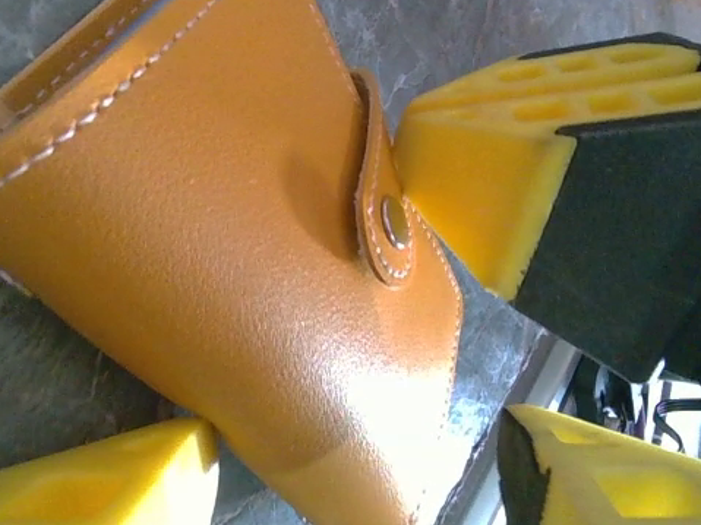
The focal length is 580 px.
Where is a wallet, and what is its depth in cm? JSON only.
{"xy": [180, 179], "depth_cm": 7.5}
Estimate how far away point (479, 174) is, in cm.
10.6
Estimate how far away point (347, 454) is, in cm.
9.8
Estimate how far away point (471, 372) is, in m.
0.190
